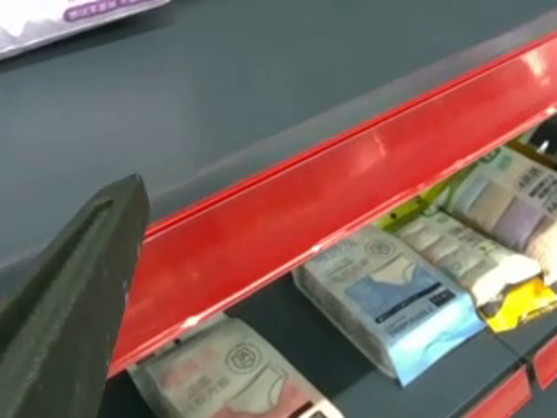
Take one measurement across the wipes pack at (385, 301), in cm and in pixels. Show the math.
True span ≈ 12.7 cm
Edges: (350, 337), (426, 261)
Span in pixels = √((426 - 350)² + (337 - 261)²) = 107 px
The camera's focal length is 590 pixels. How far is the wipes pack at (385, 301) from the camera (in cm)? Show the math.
Depth = focal length × true span / span in pixels = 590 × 12.7 / 107 = 70.0 cm
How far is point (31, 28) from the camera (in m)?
0.265
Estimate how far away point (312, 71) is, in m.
0.265
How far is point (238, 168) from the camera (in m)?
0.219
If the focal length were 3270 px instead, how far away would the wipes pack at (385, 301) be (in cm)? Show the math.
Depth = focal length × true span / span in pixels = 3270 × 12.7 / 107 = 388.1 cm
